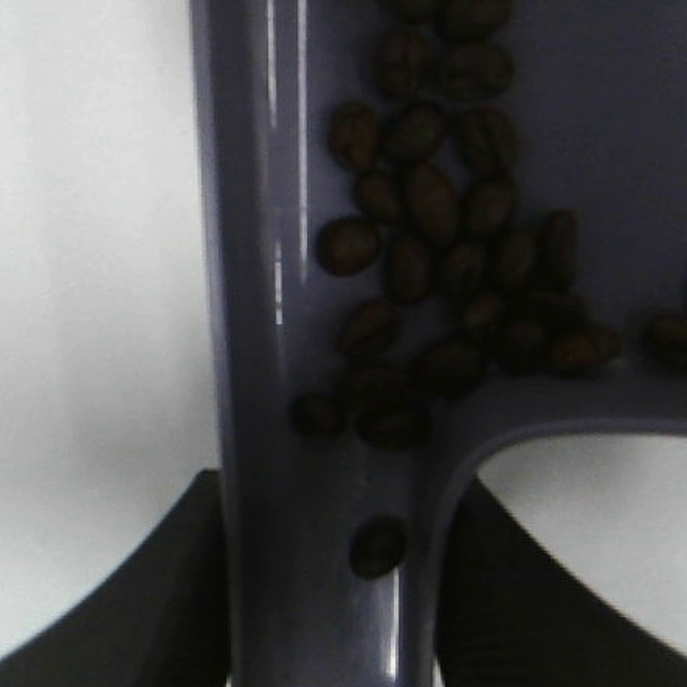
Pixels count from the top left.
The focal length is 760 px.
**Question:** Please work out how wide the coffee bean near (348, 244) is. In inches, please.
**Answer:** 0.4 inches

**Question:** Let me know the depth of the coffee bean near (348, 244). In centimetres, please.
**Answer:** 12.4 centimetres

